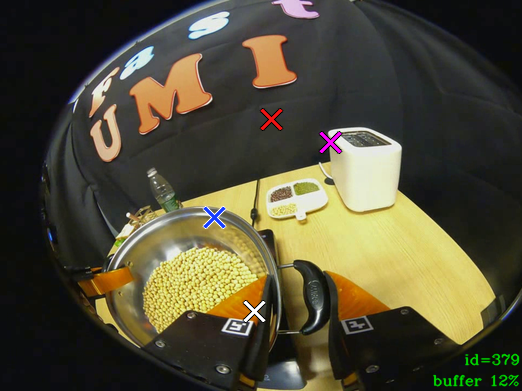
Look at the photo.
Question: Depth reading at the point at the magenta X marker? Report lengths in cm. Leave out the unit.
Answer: 39.6

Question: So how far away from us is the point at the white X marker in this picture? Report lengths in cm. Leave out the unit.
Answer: 8.1

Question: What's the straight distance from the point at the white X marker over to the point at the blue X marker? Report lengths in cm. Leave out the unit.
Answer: 16.3

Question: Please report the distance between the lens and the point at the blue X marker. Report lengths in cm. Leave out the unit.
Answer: 22.8

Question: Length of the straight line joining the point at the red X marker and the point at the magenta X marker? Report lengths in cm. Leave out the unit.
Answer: 29.8

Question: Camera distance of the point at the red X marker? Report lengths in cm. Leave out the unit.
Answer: 59.6

